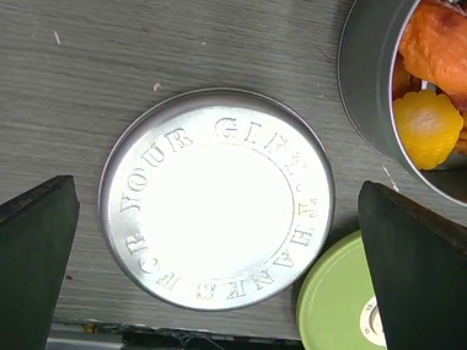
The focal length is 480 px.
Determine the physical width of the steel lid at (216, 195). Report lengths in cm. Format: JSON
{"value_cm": 13.0}
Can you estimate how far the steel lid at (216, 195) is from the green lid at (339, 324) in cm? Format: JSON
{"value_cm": 12.0}
